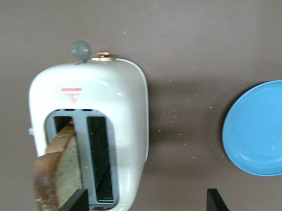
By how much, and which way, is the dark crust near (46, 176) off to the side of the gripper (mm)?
My estimate is 105 millimetres left.
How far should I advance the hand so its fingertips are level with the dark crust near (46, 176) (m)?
About 0.04 metres.
